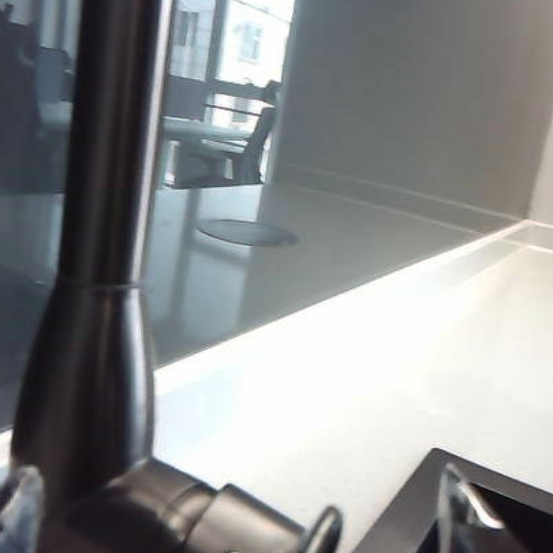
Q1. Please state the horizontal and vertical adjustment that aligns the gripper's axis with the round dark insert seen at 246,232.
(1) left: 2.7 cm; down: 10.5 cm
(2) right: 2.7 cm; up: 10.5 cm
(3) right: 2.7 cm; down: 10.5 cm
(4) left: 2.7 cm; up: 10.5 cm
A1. (1) left: 2.7 cm; down: 10.5 cm

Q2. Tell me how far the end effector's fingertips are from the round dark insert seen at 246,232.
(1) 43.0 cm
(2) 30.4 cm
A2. (2) 30.4 cm

